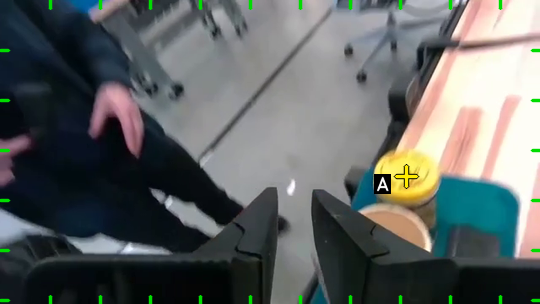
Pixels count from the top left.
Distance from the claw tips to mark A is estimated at 6 in.
